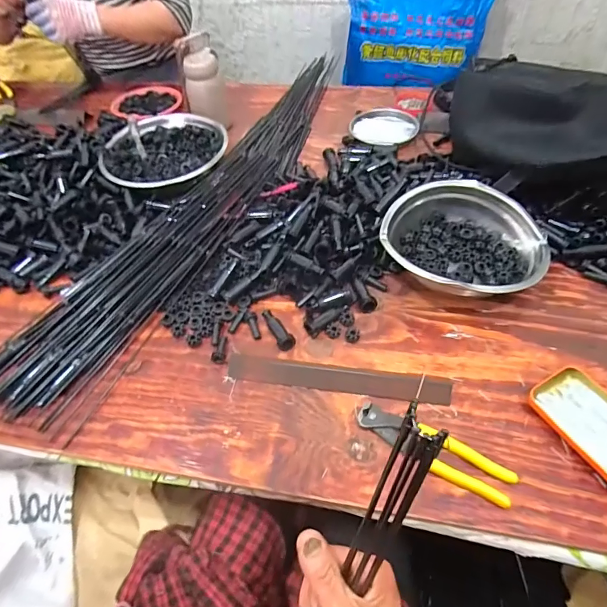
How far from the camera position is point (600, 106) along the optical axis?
55.8cm

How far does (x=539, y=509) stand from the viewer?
0.413 m

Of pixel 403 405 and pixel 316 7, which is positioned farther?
pixel 316 7

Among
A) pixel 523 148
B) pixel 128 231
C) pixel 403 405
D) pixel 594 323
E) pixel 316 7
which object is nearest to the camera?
pixel 403 405

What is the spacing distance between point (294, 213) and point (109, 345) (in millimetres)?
329

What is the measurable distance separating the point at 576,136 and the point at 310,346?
463mm

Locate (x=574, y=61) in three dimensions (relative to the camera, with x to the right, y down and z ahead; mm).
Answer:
(1059, -946, 1634)

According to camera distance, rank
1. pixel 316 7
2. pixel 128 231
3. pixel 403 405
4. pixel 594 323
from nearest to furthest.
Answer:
pixel 403 405 → pixel 594 323 → pixel 128 231 → pixel 316 7

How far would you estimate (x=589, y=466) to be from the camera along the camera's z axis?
42.9 cm

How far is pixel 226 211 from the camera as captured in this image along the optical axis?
26.56 inches

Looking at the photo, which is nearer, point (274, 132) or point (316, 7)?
point (274, 132)

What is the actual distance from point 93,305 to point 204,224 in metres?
0.201

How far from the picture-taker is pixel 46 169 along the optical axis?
0.764 meters

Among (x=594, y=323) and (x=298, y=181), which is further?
(x=298, y=181)

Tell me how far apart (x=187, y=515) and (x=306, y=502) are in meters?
0.405

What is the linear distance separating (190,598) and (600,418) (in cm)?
50.8

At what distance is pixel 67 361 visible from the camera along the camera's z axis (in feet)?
1.745

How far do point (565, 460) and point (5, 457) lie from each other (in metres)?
0.952

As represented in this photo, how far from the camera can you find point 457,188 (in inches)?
23.83

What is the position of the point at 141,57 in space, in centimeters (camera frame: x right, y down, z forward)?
(-48.2, -73.5, 124.7)

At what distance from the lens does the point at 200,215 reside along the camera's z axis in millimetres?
659

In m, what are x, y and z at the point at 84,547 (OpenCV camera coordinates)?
(-0.438, 0.488, 0.837)

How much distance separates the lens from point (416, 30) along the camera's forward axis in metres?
1.481
